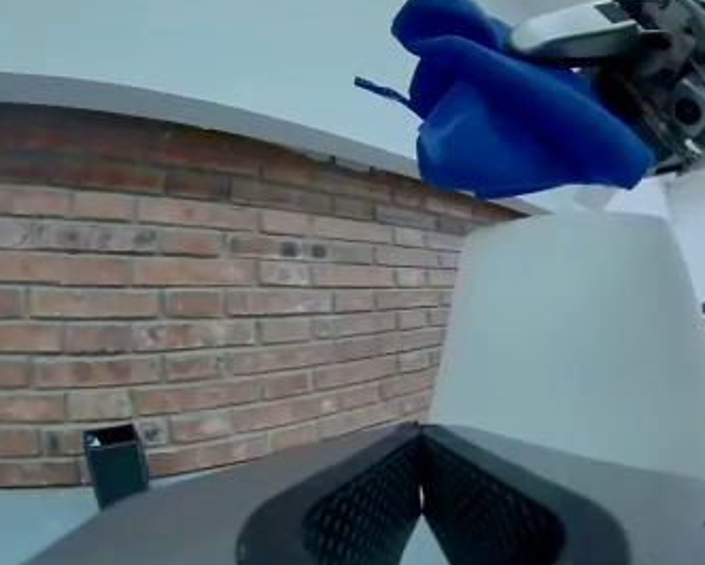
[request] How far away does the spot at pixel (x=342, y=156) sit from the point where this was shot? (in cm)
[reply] 74.8 centimetres
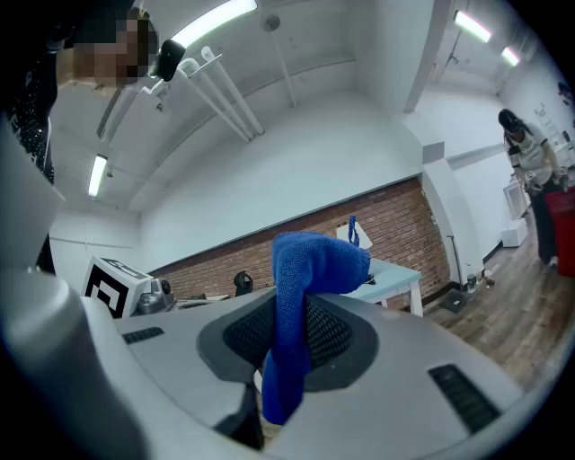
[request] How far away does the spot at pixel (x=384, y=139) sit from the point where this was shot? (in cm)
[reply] 128.8 centimetres
